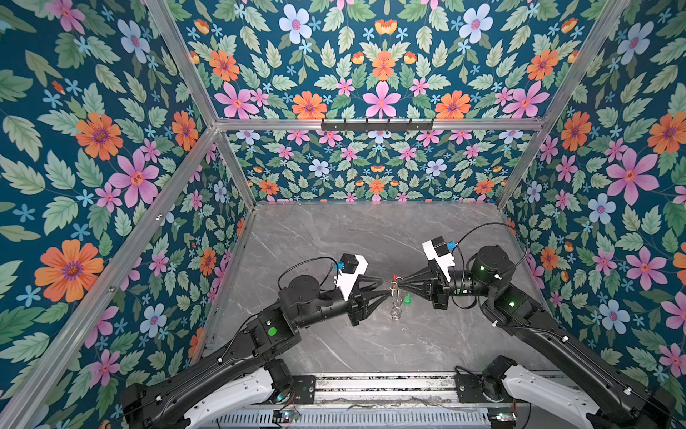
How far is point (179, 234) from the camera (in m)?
0.805
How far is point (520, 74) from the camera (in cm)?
83.6
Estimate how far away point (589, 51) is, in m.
0.762
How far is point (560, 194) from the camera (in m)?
0.908
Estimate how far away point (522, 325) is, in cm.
48.7
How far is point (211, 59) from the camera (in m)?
0.797
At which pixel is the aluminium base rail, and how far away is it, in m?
(423, 389), 0.771 m
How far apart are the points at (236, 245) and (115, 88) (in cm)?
67.5
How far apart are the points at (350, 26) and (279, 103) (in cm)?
33.4
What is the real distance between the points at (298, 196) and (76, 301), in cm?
82.6
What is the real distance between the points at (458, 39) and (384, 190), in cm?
61.7
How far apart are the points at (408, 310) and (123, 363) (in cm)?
78.0
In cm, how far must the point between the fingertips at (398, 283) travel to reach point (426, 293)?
6.6
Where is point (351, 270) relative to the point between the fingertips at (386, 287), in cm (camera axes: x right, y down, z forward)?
-7.5, -5.1, -7.9
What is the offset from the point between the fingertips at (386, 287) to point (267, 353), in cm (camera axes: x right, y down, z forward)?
-22.9, 9.5, -11.3
